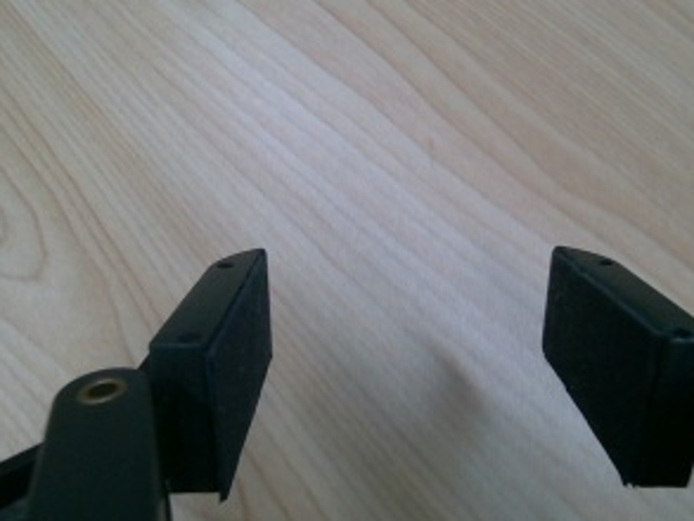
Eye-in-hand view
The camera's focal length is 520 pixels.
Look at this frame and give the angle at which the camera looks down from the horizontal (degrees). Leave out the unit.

67

